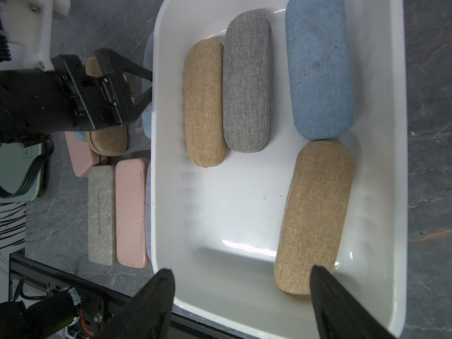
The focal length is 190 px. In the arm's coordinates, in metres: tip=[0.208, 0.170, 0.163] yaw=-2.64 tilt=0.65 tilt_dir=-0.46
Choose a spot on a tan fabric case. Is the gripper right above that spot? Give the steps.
Tan fabric case: at (318, 199)
Going straight down, the gripper lands at: (286, 226)
Offset right in the picture ≈ 0.031 m
Offset up in the picture ≈ 0.027 m
Picture right, in the arm's axes = (cos(yaw), sin(yaw)) = (cos(-2.64), sin(-2.64)) = (-0.877, -0.481)
Picture up, in the arm's axes = (-sin(yaw), cos(yaw)) = (0.481, -0.877)
Move = offset right × picture right + offset up × picture up = 0.031 × (-0.877, -0.481) + 0.027 × (0.481, -0.877) = (-0.014, -0.039) m
Target = tip + move = (0.208, 0.170) + (-0.014, -0.039) = (0.194, 0.131) m
Length of the move = √((-0.014)² + (-0.039)²) = 0.041 m
Lined up (within 0.02 m)? 0.041 ≥ 0.02, so no
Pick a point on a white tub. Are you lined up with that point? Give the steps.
White tub: at (218, 208)
Going straight down, the gripper lands at: (286, 226)
Offset right in the picture ≈ -0.104 m
Offset up in the picture ≈ 0.007 m
Picture right, in the arm's axes = (cos(yaw), sin(yaw)) = (cos(-2.64), sin(-2.64)) = (-0.877, -0.481)
Picture up, in the arm's axes = (-sin(yaw), cos(yaw)) = (0.481, -0.877)
Move = offset right × picture right + offset up × picture up = -0.104 × (-0.877, -0.481) + 0.007 × (0.481, -0.877) = (0.095, 0.044) m
Target = tip + move = (0.208, 0.170) + (0.095, 0.044) = (0.303, 0.214) m
Length of the move = √(0.095² + 0.044²) = 0.105 m
Lined up (within 0.02 m)? 0.105 ≥ 0.02, so no
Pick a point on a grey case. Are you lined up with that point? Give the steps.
Grey case: at (248, 69)
Going straight down, the gripper lands at: (286, 226)
Offset right in the picture ≈ -0.042 m
Offset up in the picture ≈ 0.165 m
Picture right, in the arm's axes = (cos(yaw), sin(yaw)) = (cos(-2.64), sin(-2.64)) = (-0.877, -0.481)
Picture up, in the arm's axes = (-sin(yaw), cos(yaw)) = (0.481, -0.877)
Move = offset right × picture right + offset up × picture up = -0.042 × (-0.877, -0.481) + 0.165 × (0.481, -0.877) = (0.116, -0.125) m
Target = tip + move = (0.208, 0.170) + (0.116, -0.125) = (0.324, 0.045) m
Length of the move = √(0.116² + (-0.125)²) = 0.171 m
Lined up (within 0.02 m)? 0.171 ≥ 0.02, so no
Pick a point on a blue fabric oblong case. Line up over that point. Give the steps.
Blue fabric oblong case: at (318, 55)
Going straight down, the gripper lands at: (286, 226)
Offset right in the picture ≈ 0.034 m
Offset up in the picture ≈ 0.164 m
Picture right, in the arm's axes = (cos(yaw), sin(yaw)) = (cos(-2.64), sin(-2.64)) = (-0.877, -0.481)
Picture up, in the arm's axes = (-sin(yaw), cos(yaw)) = (0.481, -0.877)
Move = offset right × picture right + offset up × picture up = 0.034 × (-0.877, -0.481) + 0.164 × (0.481, -0.877) = (0.049, -0.160) m
Target = tip + move = (0.208, 0.170) + (0.049, -0.160) = (0.257, 0.010) m
Length of the move = √(0.049² + (-0.160)²) = 0.167 m
Lined up before moving (within 0.02 m)? 0.167 ≥ 0.02, so no
